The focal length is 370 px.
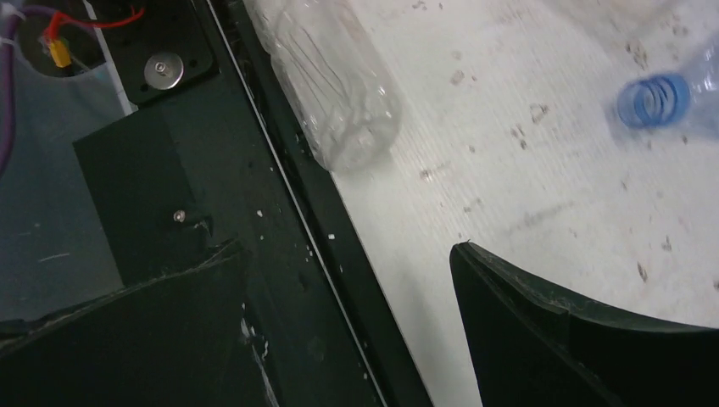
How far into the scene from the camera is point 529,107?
0.819ft

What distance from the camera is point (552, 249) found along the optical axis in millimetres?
238

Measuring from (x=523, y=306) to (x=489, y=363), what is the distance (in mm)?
31

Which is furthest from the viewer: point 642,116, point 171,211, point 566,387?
point 171,211

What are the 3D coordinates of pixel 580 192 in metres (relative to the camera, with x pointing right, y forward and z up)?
(0.147, 0.240, 0.007)

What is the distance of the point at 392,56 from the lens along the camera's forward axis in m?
0.262

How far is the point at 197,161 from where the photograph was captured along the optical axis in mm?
262

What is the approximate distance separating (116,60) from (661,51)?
0.389 metres

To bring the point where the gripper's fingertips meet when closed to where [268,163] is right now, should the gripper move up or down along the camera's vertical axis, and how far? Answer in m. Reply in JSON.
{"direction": "up", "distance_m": 0.046}

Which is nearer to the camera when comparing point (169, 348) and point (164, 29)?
point (169, 348)

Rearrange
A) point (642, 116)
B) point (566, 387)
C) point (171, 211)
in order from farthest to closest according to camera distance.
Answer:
point (171, 211), point (642, 116), point (566, 387)

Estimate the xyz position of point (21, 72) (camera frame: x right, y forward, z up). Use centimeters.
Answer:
(-26.0, 28.2, 10.1)

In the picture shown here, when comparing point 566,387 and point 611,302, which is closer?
point 566,387

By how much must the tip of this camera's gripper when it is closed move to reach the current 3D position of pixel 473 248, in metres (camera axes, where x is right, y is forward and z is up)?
(0.045, -0.018, 0.002)

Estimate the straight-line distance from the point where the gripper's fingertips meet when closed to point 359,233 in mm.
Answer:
100

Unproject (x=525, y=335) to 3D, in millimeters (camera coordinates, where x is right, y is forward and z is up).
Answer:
(40, 86, -31)

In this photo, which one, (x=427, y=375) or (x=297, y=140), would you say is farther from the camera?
(x=297, y=140)

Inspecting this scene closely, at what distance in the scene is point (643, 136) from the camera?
241mm

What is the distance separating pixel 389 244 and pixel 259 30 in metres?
0.183

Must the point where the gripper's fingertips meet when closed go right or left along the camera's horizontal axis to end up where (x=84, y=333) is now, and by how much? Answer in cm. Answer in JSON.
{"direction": "left", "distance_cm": 4.1}

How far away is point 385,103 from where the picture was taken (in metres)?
0.229

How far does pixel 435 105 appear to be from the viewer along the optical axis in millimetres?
255

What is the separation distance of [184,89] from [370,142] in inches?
5.87

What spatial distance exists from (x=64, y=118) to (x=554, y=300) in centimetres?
33.9

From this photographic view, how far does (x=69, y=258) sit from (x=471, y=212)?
28.5 cm

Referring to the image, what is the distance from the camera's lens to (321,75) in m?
0.229

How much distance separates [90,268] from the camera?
0.847 feet
